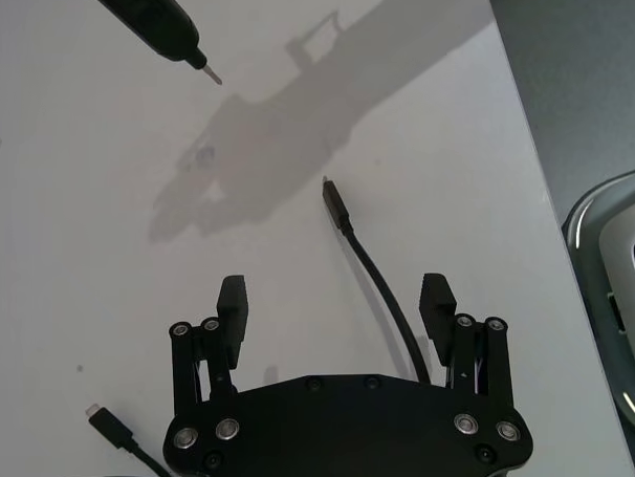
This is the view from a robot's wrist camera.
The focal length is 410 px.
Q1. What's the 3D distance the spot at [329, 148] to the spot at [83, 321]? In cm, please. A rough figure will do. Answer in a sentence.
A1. The spot at [329, 148] and the spot at [83, 321] are 24 cm apart.

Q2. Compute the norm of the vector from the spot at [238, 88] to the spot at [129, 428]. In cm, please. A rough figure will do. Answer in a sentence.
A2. The spot at [238, 88] and the spot at [129, 428] are 25 cm apart.

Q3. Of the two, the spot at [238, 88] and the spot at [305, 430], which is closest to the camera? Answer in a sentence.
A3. Checking the spot at [238, 88] against the spot at [305, 430], the one with less depth is the spot at [305, 430].

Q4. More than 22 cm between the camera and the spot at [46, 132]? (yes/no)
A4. yes

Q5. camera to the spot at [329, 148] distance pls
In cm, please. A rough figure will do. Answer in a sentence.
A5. Looking through the camera, the spot at [329, 148] is about 27 cm away.

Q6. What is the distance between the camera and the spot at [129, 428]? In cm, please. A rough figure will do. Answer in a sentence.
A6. The distance between the lens and the spot at [129, 428] is 27 cm.

